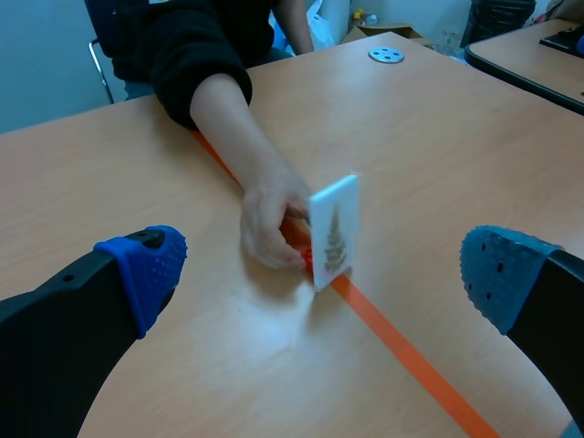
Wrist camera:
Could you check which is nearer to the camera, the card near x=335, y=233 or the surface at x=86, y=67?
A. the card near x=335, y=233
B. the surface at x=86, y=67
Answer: A
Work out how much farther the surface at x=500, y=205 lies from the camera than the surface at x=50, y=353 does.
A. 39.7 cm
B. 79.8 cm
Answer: A
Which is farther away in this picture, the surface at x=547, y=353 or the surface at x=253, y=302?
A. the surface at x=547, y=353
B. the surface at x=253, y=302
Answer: B
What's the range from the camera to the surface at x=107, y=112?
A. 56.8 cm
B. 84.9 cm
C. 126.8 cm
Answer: A
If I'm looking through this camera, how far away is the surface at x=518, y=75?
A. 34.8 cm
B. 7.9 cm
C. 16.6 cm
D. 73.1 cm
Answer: D
